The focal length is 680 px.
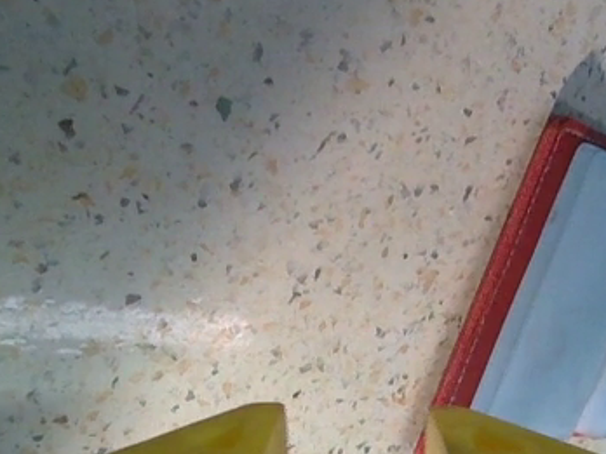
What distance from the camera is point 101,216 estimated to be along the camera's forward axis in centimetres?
12.2

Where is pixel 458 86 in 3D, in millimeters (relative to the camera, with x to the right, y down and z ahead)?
(36, -33, 154)

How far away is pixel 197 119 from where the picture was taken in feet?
0.406

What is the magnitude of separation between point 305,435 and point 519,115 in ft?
0.320

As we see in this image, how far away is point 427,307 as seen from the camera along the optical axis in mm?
179

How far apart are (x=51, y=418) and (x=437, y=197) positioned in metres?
0.097

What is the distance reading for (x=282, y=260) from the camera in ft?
0.482

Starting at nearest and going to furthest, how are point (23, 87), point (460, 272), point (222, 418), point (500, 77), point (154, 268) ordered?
point (222, 418) < point (23, 87) < point (154, 268) < point (500, 77) < point (460, 272)

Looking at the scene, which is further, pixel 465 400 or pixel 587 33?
pixel 465 400

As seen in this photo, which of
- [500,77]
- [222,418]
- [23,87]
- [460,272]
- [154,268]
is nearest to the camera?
[222,418]

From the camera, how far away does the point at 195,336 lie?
0.143 m

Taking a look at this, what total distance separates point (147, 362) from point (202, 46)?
0.063m

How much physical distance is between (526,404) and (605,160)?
0.258ft

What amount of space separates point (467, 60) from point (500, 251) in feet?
0.181

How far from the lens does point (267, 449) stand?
79 millimetres

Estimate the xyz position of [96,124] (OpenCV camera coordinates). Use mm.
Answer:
(-34, -17, 115)

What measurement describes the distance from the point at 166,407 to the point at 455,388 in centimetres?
8.4

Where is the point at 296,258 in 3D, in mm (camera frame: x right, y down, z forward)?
(-1, 7, 149)

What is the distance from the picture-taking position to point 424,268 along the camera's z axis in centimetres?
17.2

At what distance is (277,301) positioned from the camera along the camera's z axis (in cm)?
15.1

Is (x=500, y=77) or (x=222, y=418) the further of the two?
(x=500, y=77)

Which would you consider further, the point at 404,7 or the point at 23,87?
the point at 404,7

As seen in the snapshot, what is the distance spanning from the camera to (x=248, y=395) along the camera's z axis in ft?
0.515
